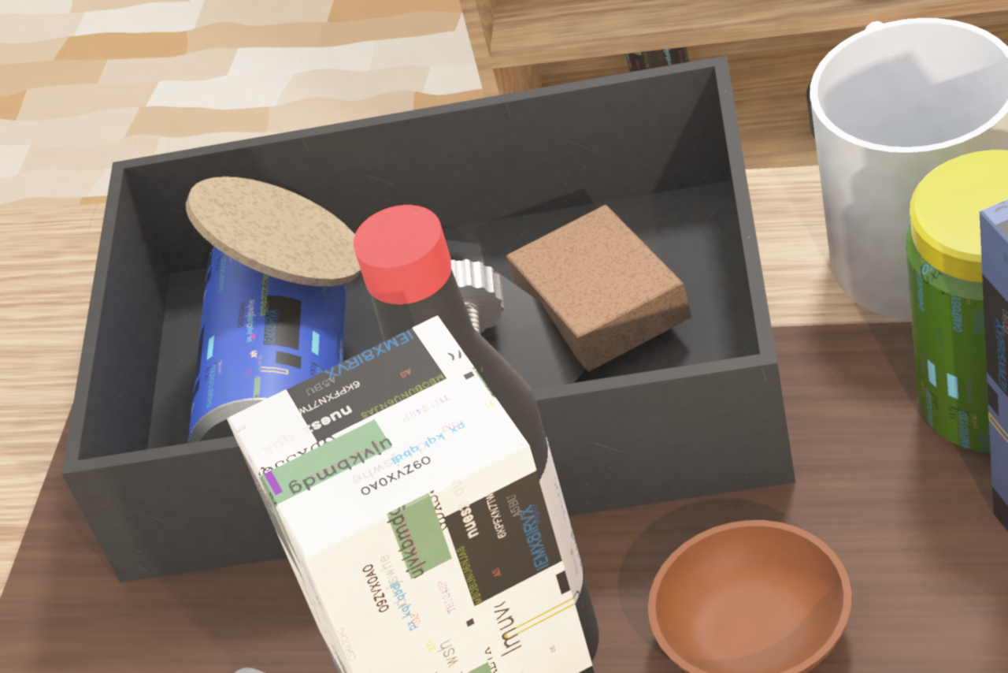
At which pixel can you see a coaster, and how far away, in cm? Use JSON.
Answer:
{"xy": [273, 231], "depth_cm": 93.7}

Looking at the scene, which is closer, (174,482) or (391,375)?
(391,375)

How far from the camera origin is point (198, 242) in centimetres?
103.6

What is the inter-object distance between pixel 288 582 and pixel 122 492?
3.25 inches

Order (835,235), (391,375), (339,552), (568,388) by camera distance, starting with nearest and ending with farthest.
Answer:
(339,552) → (391,375) → (568,388) → (835,235)

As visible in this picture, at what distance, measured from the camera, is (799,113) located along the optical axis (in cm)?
246.1

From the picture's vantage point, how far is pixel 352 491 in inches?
24.16

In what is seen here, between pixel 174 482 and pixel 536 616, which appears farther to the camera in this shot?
pixel 174 482

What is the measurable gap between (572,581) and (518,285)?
0.691 feet

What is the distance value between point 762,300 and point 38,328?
1.294ft

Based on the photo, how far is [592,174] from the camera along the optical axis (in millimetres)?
1011

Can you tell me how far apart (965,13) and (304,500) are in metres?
1.699

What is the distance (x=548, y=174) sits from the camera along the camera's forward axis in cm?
101.1

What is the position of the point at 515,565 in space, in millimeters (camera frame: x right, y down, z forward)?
(4, 71, 644)

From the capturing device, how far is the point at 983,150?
870 millimetres

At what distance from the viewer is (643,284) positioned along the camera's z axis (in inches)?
36.54

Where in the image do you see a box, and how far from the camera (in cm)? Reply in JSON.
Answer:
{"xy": [600, 286], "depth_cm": 93.5}

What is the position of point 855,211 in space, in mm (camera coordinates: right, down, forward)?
(153, -54, 904)

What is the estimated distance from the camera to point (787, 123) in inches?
96.57
